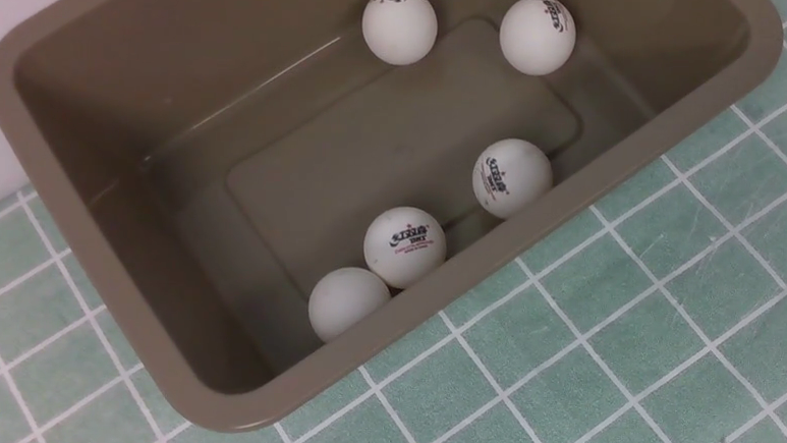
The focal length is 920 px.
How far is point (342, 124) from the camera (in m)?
0.495
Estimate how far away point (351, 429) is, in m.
0.433
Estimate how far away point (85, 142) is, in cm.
44.5
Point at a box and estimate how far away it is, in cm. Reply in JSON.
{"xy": [217, 132], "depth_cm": 49.7}
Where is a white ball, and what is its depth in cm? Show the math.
Pixel: (398, 22)
Endpoints: (361, 25), (437, 25)
Span in the image = 437 − 361 = 76 px
Real span ≈ 4.0 cm
Depth = focal length × real span / span in the image = 920 × 4.0 / 76 = 48.4 cm
